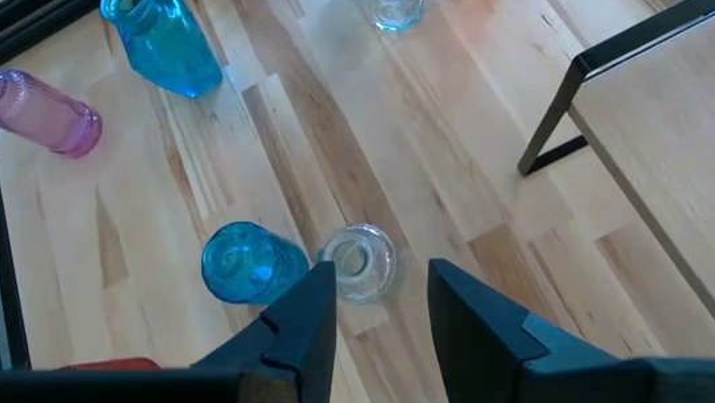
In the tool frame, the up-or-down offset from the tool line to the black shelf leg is 0.7 cm up.
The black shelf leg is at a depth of 27.6 cm.
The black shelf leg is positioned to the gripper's right.
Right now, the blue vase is 22.3 cm from the gripper tips.
